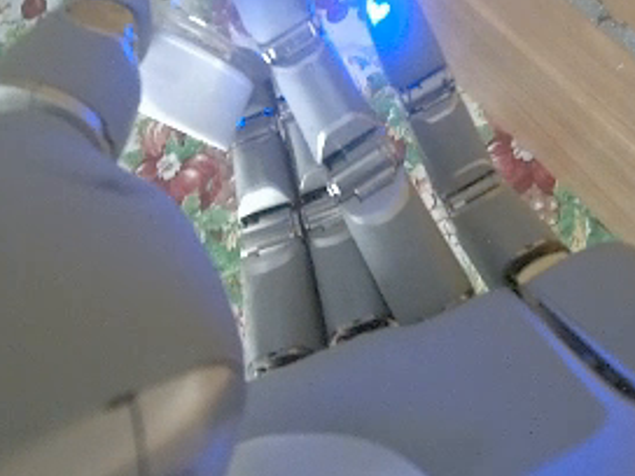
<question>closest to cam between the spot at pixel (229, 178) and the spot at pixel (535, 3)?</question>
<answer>The nearer to the camera, of the spot at pixel (229, 178) and the spot at pixel (535, 3), is the spot at pixel (535, 3).</answer>
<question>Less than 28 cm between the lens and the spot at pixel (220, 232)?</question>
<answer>no</answer>
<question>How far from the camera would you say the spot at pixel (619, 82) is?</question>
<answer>The spot at pixel (619, 82) sits 32.2 cm from the camera.</answer>
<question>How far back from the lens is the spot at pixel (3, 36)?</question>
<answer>The estimated depth of the spot at pixel (3, 36) from the camera is 75.6 cm.</answer>
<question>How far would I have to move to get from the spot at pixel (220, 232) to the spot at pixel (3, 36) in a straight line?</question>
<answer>The vector from the spot at pixel (220, 232) to the spot at pixel (3, 36) has a length of 44.7 cm.</answer>
